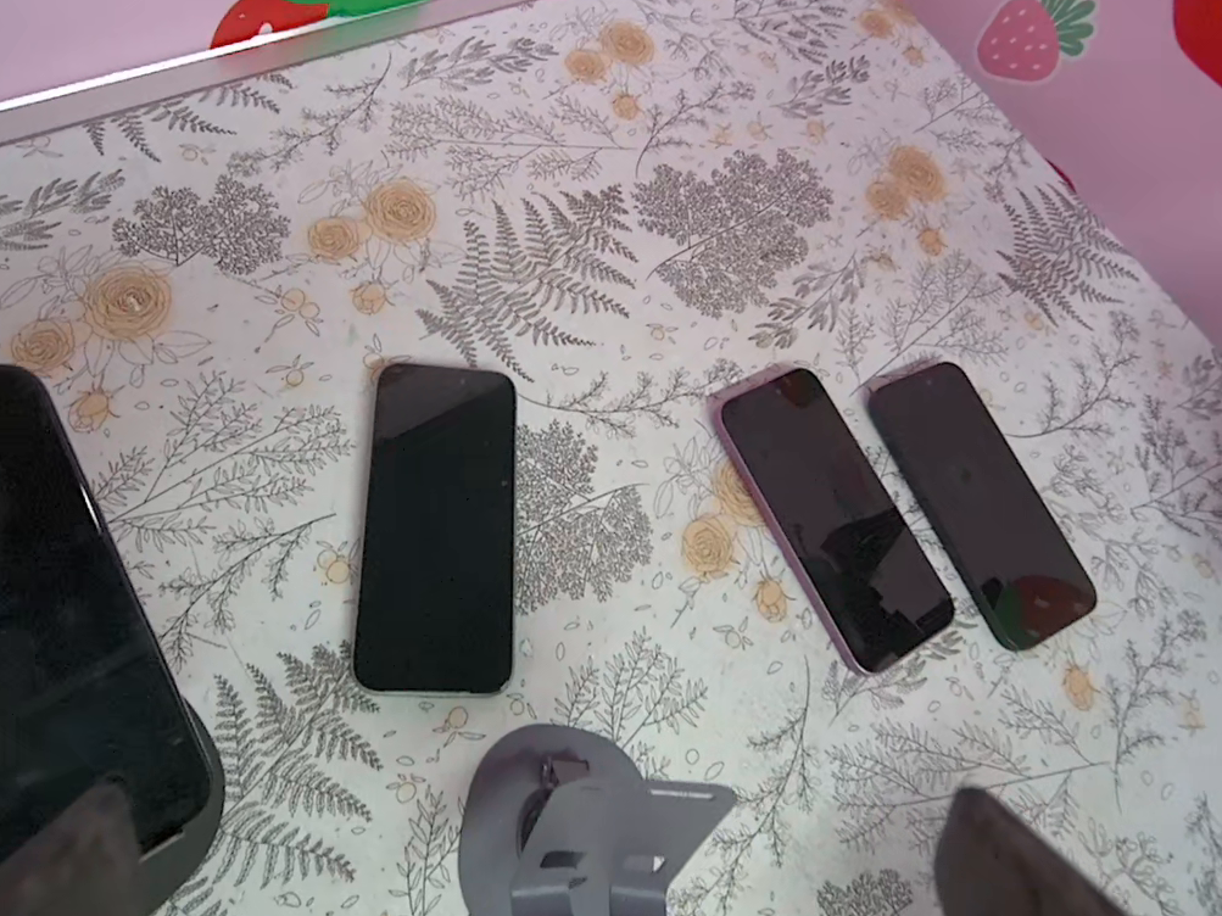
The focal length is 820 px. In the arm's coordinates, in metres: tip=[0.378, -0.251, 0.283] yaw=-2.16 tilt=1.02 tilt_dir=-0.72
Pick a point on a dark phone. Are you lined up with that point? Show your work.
Dark phone: at (434, 563)
Where the gripper would land if lowered vertically: (404, 854)
Gap right in the image: about 0.003 m
Gap up in the image: about 0.105 m
Image right, in the arm's axes = (cos(yaw), sin(yaw)) = (cos(-2.16), sin(-2.16)) = (-0.556, -0.831)
Image up, in the arm's axes = (-sin(yaw), cos(yaw)) = (0.831, -0.556)
Move = gap right * image right + gap up * image up = 0.003 * (-0.556, -0.831) + 0.105 * (0.831, -0.556) = (0.086, -0.061) m
Target = tip + move = (0.378, -0.251) + (0.086, -0.061) = (0.464, -0.312) m
Distance to move = sqrt(0.086^2 + (-0.061)^2) = 0.105 m
Lined up (within 0.02 m)? 0.105 >= 0.02, so no
